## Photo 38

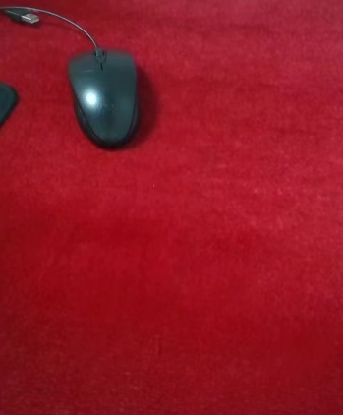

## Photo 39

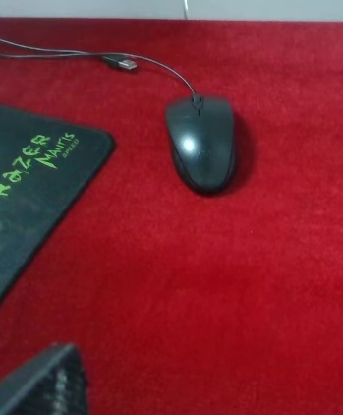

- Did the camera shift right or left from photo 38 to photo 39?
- left
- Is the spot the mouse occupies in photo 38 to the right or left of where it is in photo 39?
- left
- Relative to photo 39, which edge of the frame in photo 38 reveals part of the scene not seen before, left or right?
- right
